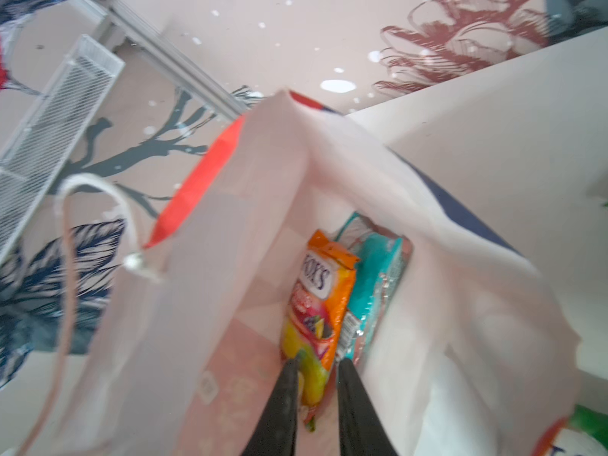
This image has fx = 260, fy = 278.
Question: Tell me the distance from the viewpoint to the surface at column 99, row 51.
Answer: Relative to the camera, the surface at column 99, row 51 sits at a depth of 40.5cm.

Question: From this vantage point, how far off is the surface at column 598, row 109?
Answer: From where the picture was taken, the surface at column 598, row 109 is about 21.1cm away.

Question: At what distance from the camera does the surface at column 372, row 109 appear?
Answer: Along the camera's viewing axis, the surface at column 372, row 109 is 43.2cm out.

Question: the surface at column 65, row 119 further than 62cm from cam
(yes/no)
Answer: no

